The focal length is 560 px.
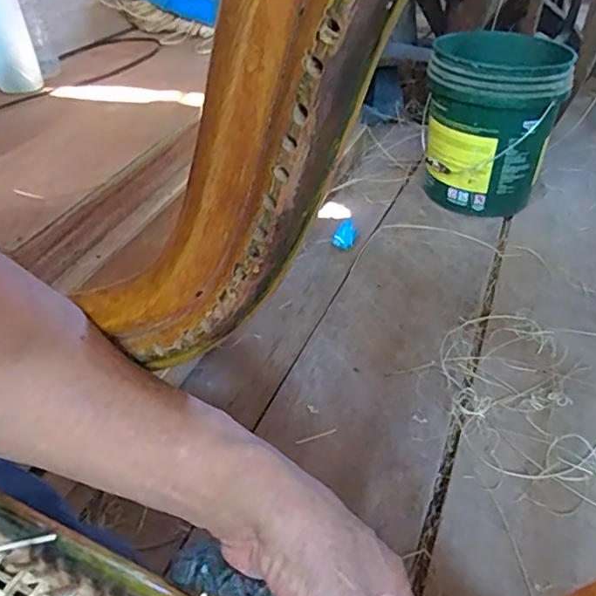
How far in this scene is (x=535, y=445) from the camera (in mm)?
731

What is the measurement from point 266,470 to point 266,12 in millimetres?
186

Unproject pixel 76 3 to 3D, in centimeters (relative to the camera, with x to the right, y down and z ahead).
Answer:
(-41.7, -56.0, 111.2)

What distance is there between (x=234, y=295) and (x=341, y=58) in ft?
0.365

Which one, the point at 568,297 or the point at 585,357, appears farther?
the point at 568,297

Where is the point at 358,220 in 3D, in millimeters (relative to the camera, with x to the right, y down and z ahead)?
(137, -173, 1242)

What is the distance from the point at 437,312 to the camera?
3.171 ft

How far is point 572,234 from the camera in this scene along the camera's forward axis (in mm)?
1176

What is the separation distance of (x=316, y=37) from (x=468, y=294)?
0.913 meters

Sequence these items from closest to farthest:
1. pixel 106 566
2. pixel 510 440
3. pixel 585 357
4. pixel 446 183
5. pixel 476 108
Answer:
pixel 106 566
pixel 510 440
pixel 585 357
pixel 476 108
pixel 446 183

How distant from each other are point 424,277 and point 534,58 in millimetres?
486

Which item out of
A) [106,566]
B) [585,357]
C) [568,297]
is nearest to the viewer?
[106,566]

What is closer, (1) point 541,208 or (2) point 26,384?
(2) point 26,384

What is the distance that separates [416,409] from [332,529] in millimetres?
576

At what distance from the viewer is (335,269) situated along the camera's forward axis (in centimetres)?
109.6

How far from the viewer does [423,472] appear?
2.389ft

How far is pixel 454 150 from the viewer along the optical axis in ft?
3.821

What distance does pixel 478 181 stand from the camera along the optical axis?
1187mm

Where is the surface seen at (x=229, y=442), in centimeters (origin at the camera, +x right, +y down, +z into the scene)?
(-3.1, 6.7, 26.0)

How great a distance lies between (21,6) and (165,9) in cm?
33.9

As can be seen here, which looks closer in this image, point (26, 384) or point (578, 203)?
point (26, 384)

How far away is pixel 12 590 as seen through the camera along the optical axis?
0.889 ft

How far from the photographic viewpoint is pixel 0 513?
0.291 m
